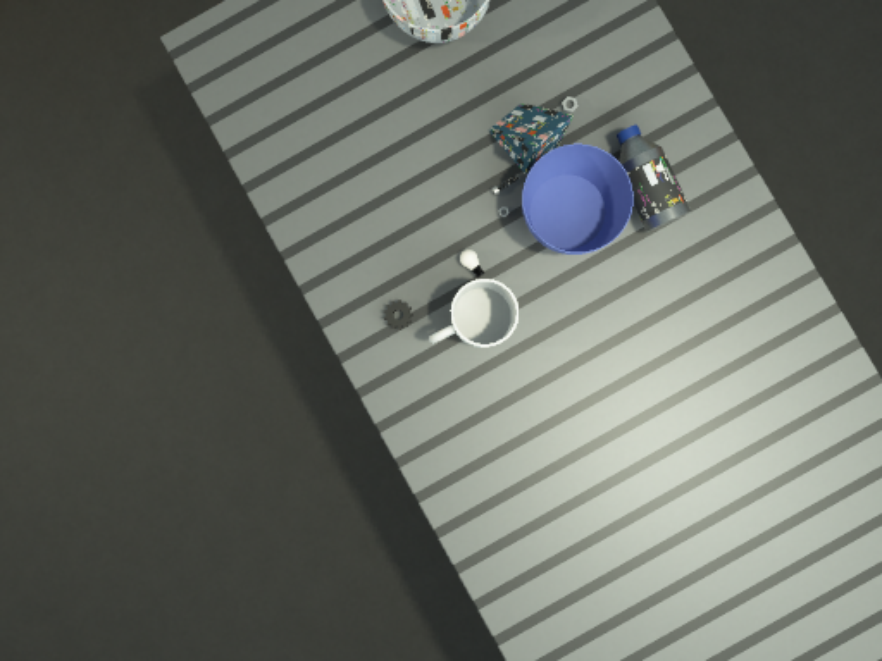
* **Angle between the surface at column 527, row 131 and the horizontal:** 56°
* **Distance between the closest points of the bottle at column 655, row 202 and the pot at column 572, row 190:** 18 mm
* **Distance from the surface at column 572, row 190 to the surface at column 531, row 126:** 113 mm
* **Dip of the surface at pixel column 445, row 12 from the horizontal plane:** 0°
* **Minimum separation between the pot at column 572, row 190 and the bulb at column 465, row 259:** 79 mm
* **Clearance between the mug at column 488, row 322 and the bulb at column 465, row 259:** 10 mm
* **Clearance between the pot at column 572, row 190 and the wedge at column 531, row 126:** 9 mm
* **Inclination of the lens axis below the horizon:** 87°
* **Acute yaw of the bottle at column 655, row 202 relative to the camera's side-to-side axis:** 66°
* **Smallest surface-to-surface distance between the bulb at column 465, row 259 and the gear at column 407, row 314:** 91 mm
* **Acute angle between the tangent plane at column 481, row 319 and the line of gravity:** 90°
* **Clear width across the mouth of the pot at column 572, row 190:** 137 mm
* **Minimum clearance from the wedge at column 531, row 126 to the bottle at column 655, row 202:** 73 mm
